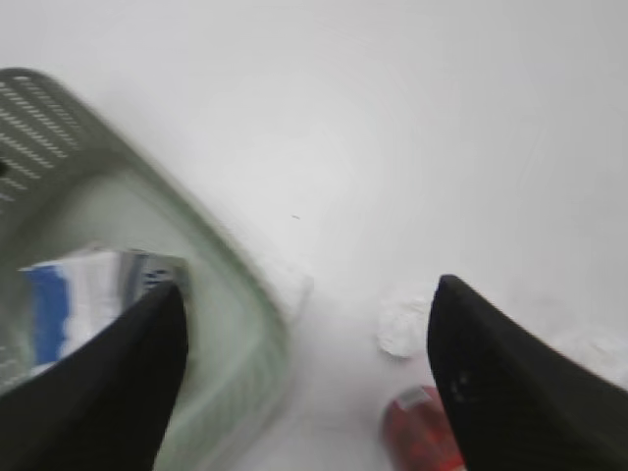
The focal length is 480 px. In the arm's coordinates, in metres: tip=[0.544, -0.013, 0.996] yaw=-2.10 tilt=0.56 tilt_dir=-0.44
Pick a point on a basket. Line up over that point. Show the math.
Basket: at (77, 188)
Going straight down, the gripper lands at: (322, 294)
Offset right in the picture ≈ -0.174 m
Offset up in the picture ≈ 0.077 m
Picture right, in the arm's axes = (cos(yaw), sin(yaw)) = (cos(-2.10), sin(-2.10)) = (-0.505, -0.863)
Picture up, in the arm's axes = (-sin(yaw), cos(yaw)) = (0.863, -0.505)
Move = offset right × picture right + offset up × picture up = -0.174 × (-0.505, -0.863) + 0.077 × (0.863, -0.505) = (0.154, 0.111) m
New position = tip + move = (0.544, -0.013) + (0.154, 0.111) = (0.698, 0.098) m
Distance to move = √(0.154² + 0.111²) = 0.190 m
Lined up to begin with (within 0.02 m)? 0.190 ≥ 0.02, so no
